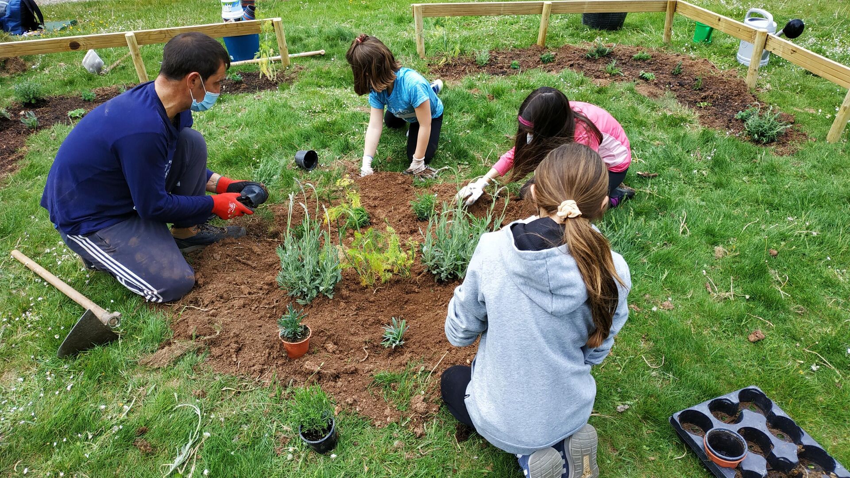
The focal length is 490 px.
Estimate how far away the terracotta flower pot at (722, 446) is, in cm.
222.3
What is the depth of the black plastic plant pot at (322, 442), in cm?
223.8
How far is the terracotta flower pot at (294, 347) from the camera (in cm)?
265.4
